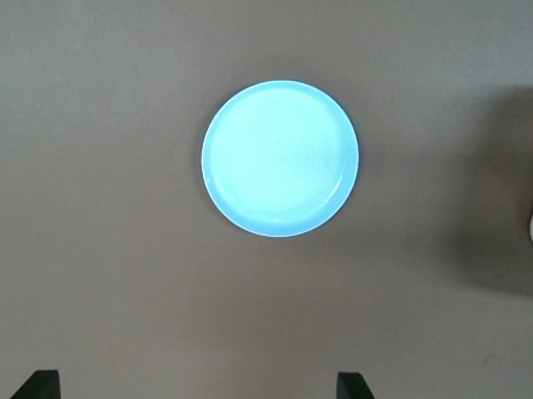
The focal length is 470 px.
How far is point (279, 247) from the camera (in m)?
0.599
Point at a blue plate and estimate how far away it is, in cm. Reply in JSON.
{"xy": [279, 158], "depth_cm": 56.7}
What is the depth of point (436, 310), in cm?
61.3
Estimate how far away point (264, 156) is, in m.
0.566
